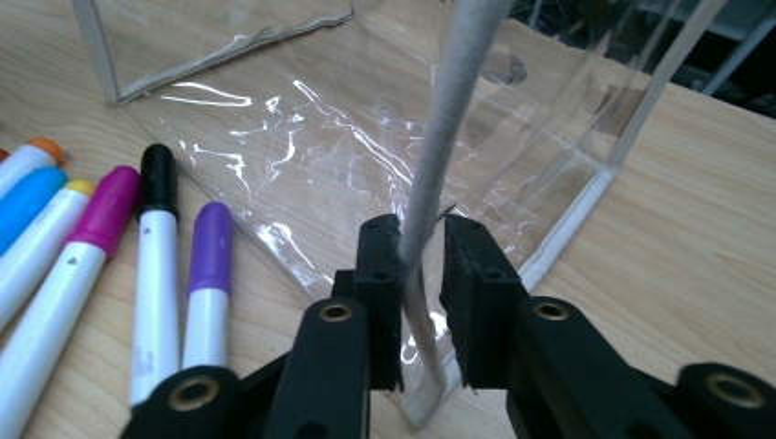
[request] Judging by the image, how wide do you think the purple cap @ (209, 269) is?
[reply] roughly 1.5 cm
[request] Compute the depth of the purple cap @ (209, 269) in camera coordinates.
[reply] roughly 15.8 cm
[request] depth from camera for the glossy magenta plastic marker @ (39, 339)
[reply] roughly 13.4 cm
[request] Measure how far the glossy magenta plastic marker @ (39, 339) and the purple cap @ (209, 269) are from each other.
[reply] roughly 5.7 cm
